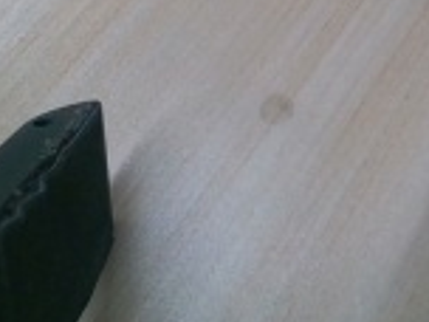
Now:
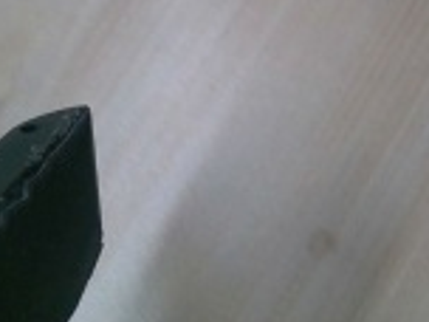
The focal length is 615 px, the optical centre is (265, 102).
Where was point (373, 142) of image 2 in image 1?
[337, 12]
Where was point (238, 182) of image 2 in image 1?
[183, 47]
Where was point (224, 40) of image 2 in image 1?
out of view
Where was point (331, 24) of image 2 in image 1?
out of view
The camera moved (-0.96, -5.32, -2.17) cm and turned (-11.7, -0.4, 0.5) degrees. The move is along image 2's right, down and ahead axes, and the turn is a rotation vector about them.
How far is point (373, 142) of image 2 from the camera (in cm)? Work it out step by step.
In image 1: (337, 12)
Lens distortion: small
With the camera's turn undone = (337, 12) rotated by (11.7, 0.4, -0.5) degrees = (344, -123)
Disparity in y = -123 - 142 = -265 px
Pixels from centre = -123 - 102 = -225 px
Depth = (focal length * move down - pixels from centre * move ahead) / disparity = (615 * (-5.32) - (-225) * (-2.17)) / (-265) = (-3271.8 - 488.25) / (-265) = -3760.05 / (-265) = 14.2 cm
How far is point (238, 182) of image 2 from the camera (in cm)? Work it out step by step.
In image 1: (183, 47)
Lens distortion: small
With the camera's turn undone = (183, 47) rotated by (11.7, 0.4, -0.5) degrees = (183, -83)
Disparity in y = -83 - 182 = -265 px
Pixels from centre = -83 - 102 = -185 px
Depth = (focal length * move down - pixels from centre * move ahead) / disparity = (615 * (-5.32) - (-185) * (-2.17)) / (-265) = (-3271.8 - 401.45) / (-265) = -3673.25 / (-265) = 13.9 cm
